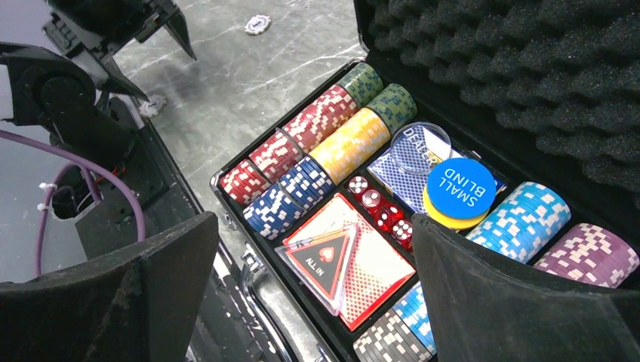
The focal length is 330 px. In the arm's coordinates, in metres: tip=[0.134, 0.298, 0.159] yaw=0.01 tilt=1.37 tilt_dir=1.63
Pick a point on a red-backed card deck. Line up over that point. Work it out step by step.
Red-backed card deck: pixel (380, 271)
Spot straight below the gripper: (361, 275)
Offset right in the picture ≈ 0.015 m
Offset up in the picture ≈ 0.002 m
Picture right, in the arm's axes = (cos(yaw), sin(yaw)) = (cos(0.01), sin(0.01)) = (1.000, 0.010)
Picture up, in the arm's axes = (-sin(yaw), cos(yaw)) = (-0.010, 1.000)
Move = offset right × picture right + offset up × picture up = 0.015 × (1.000, 0.010) + 0.002 × (-0.010, 1.000) = (0.015, 0.002) m
Target = tip + move = (0.134, 0.298) + (0.015, 0.002) = (0.149, 0.300) m
Length of the move = √(0.015² + 0.002²) = 0.015 m
Already lined up (within 0.02 m)? 0.015 < 0.02, so yes
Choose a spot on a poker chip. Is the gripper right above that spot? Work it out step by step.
Poker chip: pixel (530, 216)
Spot straight below the gripper: (361, 275)
Offset right in the picture ≈ 0.121 m
Offset up in the picture ≈ 0.028 m
Picture right, in the arm's axes = (cos(yaw), sin(yaw)) = (cos(0.01), sin(0.01)) = (1.000, 0.010)
Picture up, in the arm's axes = (-sin(yaw), cos(yaw)) = (-0.010, 1.000)
Move = offset right × picture right + offset up × picture up = 0.121 × (1.000, 0.010) + 0.028 × (-0.010, 1.000) = (0.121, 0.029) m
Target = tip + move = (0.134, 0.298) + (0.121, 0.029) = (0.255, 0.327) m
Length of the move = √(0.121² + 0.029²) = 0.124 m
Lined up (within 0.02 m)? 0.124 ≥ 0.02, so no
